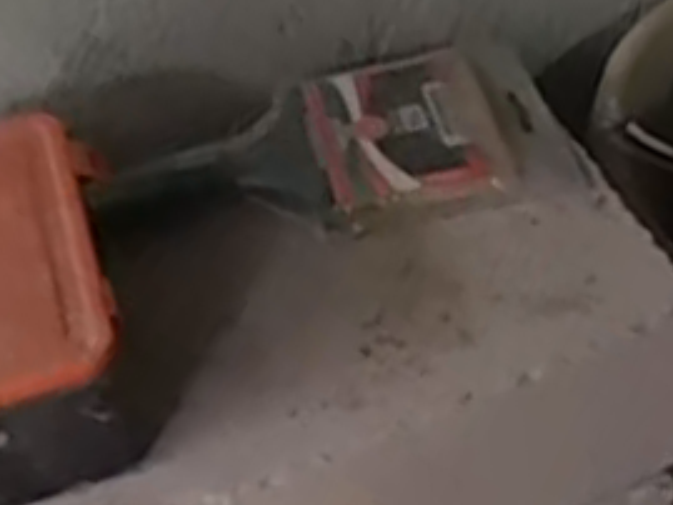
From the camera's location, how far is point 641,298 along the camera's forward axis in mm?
558

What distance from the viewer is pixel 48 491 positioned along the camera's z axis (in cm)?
53.1

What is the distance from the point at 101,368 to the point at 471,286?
0.509ft

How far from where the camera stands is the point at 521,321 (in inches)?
21.89

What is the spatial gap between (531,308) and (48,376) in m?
0.186

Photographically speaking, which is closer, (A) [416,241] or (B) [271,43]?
(A) [416,241]

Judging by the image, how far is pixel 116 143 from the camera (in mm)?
694

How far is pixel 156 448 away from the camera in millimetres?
542

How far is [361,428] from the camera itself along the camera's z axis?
537 mm

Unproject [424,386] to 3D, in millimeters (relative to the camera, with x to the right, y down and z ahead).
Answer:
(33, 51, 546)

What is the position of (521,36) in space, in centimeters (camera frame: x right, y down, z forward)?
(9.4, -11.0, 71.9)

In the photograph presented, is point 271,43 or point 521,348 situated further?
point 271,43

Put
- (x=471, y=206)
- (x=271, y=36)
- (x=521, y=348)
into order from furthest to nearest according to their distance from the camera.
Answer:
(x=271, y=36) → (x=471, y=206) → (x=521, y=348)

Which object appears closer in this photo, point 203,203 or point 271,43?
point 203,203

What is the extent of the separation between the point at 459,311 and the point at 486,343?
2.0 centimetres

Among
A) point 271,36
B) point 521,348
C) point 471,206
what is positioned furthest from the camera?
point 271,36

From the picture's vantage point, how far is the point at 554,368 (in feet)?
1.783

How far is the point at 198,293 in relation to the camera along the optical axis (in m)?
0.586

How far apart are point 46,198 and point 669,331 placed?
0.242 meters

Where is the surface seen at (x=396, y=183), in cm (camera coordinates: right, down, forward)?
(2.6, -2.9, 60.9)

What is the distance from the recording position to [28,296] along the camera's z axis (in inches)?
20.39

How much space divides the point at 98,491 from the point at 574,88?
357 mm

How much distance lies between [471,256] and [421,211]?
0.109ft
